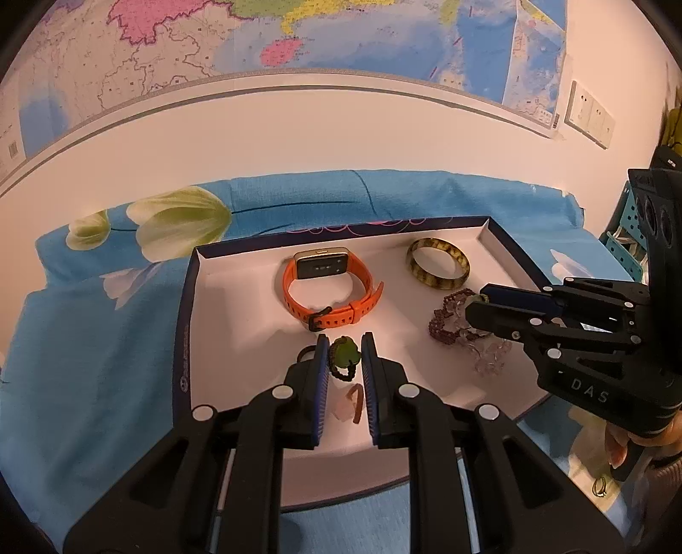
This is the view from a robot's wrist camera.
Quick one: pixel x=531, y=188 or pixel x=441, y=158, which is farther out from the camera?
Pixel x=531, y=188.
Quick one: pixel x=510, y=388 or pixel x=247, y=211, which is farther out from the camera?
Pixel x=247, y=211.
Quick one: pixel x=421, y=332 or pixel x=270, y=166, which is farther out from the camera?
Pixel x=270, y=166.
